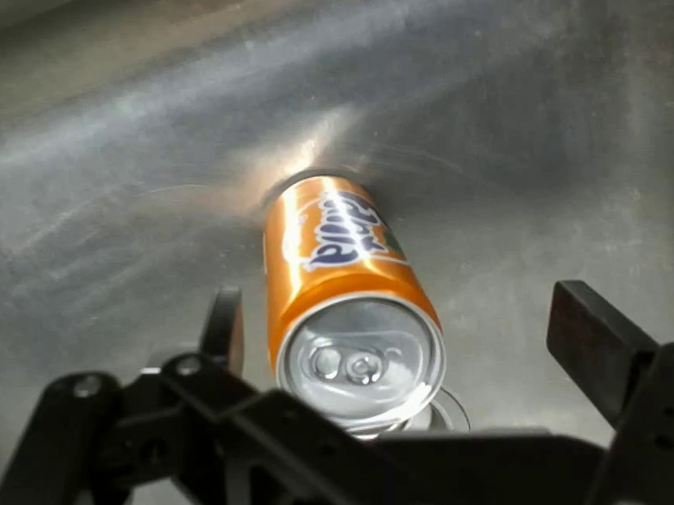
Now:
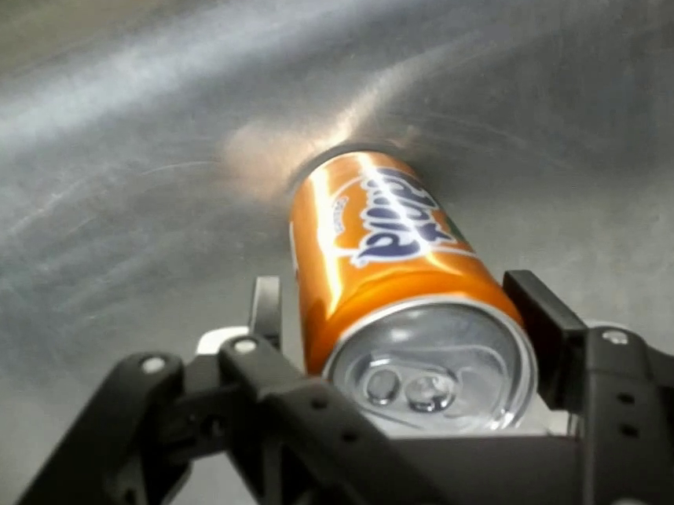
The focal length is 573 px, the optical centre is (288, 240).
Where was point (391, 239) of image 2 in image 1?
[336, 250]
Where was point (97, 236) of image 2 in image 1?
[100, 247]
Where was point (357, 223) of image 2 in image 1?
[311, 236]
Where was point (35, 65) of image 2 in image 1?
[51, 106]
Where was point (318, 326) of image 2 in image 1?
[277, 318]
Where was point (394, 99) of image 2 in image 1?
[349, 133]
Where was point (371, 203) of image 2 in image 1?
[324, 221]
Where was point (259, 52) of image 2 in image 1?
[236, 95]
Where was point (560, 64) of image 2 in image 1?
[485, 104]
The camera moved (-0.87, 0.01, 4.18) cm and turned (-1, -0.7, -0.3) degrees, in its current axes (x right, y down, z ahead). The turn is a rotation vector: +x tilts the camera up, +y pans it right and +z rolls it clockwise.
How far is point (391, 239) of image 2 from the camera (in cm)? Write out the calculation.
In image 1: (336, 250)
Lens distortion: small
With the camera's turn undone = (336, 250) rotated by (1, 0.7, 0.3) degrees = (343, 240)
Disparity in x = 343 - 391 = -48 px
Pixels from centre = 343 - 288 = 55 px
Depth = (focal length · move right - pixels from centre · move ahead) / disparity = (573 · (-0.87) - 55 · 4.18) / (-48) = (-498.51 - 229.9) / (-48) = -728.41 / (-48) = 15.2 cm
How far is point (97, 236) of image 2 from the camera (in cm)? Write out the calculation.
In image 1: (100, 247)
Lens distortion: small
With the camera's turn undone = (100, 247) rotated by (1, 0.7, 0.3) degrees = (108, 236)
Disparity in x = 108 - 97 = 11 px
Pixels from centre = 108 - 288 = -180 px
Depth = (focal length · move right - pixels from centre · move ahead) / disparity = (573 · (-0.87) - (-180) · 4.18) / 11 = (-498.51 - (-752.4)) / 11 = 253.89 / 11 = 23.1 cm
